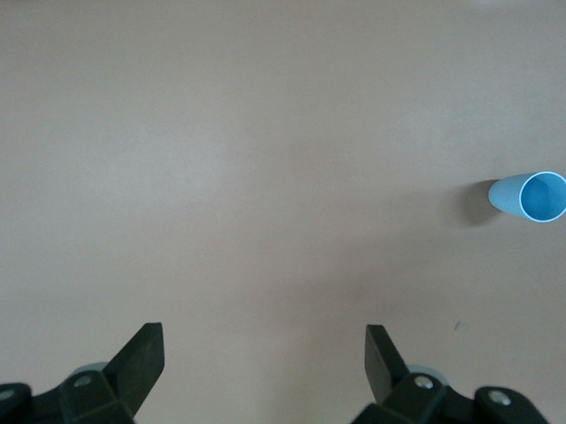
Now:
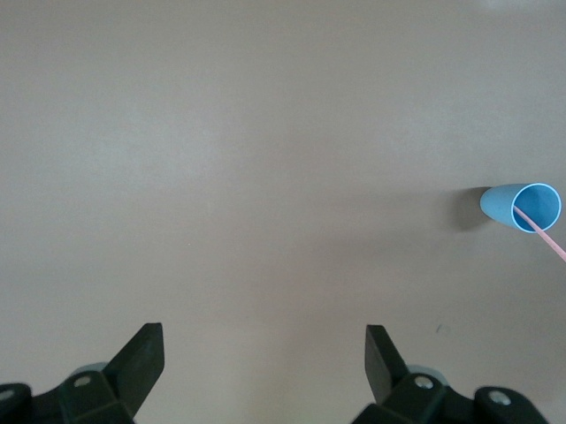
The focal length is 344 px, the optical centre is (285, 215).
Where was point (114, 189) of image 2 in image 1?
[127, 207]
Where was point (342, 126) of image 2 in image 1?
[344, 130]
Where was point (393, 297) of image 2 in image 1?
[408, 296]
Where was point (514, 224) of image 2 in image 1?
[524, 215]
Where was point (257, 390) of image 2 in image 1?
[278, 398]
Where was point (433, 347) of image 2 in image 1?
[453, 345]
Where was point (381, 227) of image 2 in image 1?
[390, 227]
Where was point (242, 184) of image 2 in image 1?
[250, 193]
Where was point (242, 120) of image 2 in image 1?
[246, 132]
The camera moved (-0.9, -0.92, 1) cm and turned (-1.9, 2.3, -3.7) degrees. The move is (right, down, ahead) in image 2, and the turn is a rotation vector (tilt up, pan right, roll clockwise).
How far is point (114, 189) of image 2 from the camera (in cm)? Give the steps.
Same point in image 1: (127, 207)
Lens distortion: small
Without the rotation = (127, 207) rotated by (1.9, -2.3, 3.7) degrees = (111, 184)
Shift in y = 184 − 189 = -5 px, too small to triangulate
Depth ≈ 59.9 cm
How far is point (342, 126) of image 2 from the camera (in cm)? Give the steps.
Same point in image 1: (344, 130)
Lens distortion: small
Without the rotation = (344, 130) rotated by (1.9, -2.3, 3.7) degrees = (336, 122)
Shift in x = 336 − 342 = -6 px, too small to triangulate
Depth ≈ 59.4 cm
